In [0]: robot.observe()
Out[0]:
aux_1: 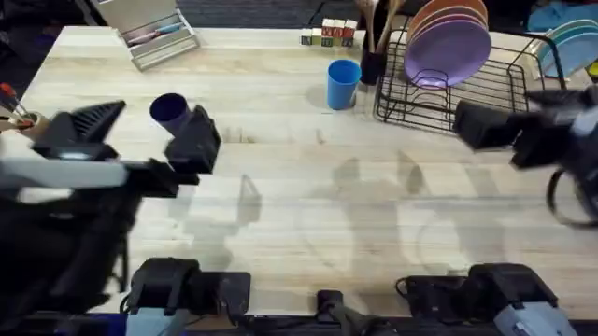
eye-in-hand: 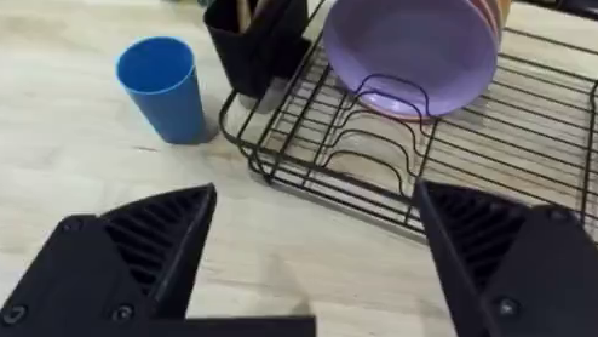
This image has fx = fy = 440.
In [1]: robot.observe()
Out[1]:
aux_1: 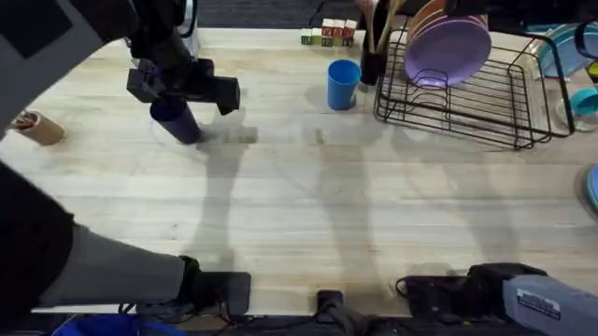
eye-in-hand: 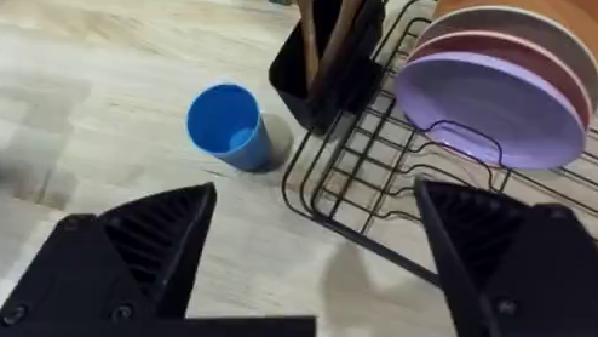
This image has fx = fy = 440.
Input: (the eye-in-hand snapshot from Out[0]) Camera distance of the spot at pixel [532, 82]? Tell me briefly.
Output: The depth is 53.9cm.
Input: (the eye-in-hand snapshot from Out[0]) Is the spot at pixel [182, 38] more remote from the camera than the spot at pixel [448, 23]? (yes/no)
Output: Yes
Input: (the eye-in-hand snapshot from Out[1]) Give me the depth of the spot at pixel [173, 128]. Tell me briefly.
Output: The camera is 56.1cm from the spot at pixel [173, 128].
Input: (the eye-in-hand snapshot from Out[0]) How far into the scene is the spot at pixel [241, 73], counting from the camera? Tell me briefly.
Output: Somewhere near 46.1cm.
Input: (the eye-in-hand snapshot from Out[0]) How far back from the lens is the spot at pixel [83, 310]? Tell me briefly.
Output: The depth is 11.8cm.
